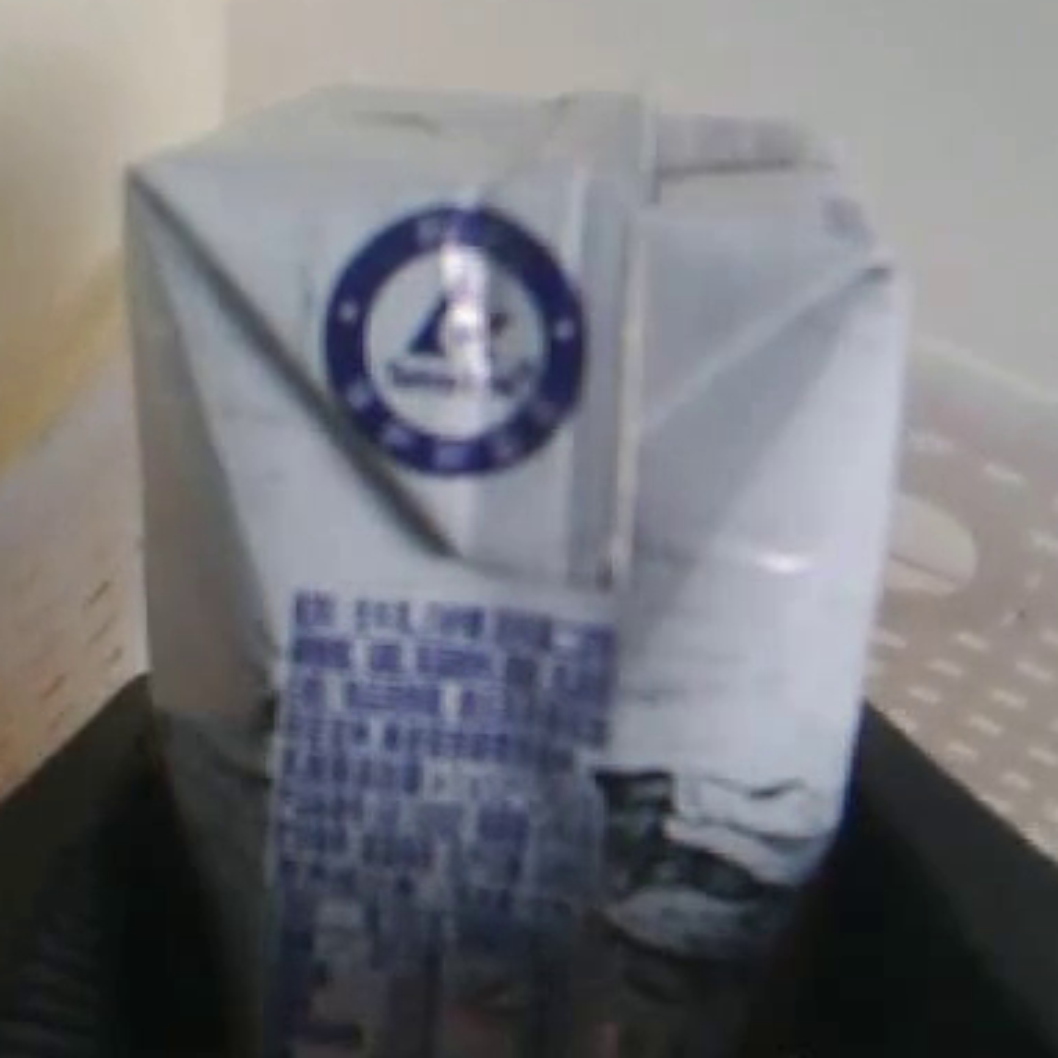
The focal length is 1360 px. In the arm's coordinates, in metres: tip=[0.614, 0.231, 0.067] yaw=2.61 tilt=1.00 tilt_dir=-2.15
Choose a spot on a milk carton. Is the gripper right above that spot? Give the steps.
Milk carton: pixel (516, 613)
Going straight down, the gripper lands at: (497, 775)
Offset right in the image ≈ -0.004 m
Offset up in the image ≈ -0.009 m, ignoring height (the point only appears above the landing spot because of the viewpoint)
Image right, in the arm's axes = (cos(yaw), sin(yaw)) = (cos(2.61), sin(2.61)) = (-0.862, 0.507)
Image up, in the arm's axes = (-sin(yaw), cos(yaw)) = (-0.507, -0.862)
Move = offset right × image right + offset up × image up = -0.004 × (-0.862, 0.507) + (-0.009) × (-0.507, -0.862) = (0.008, 0.006) m
Goal = tip + move = (0.614, 0.231) + (0.008, 0.006) = (0.622, 0.237) m
Distance to move = √(0.008² + 0.006²) = 0.010 m
Lined up (within 0.02 m)? 0.010 < 0.02, so yes
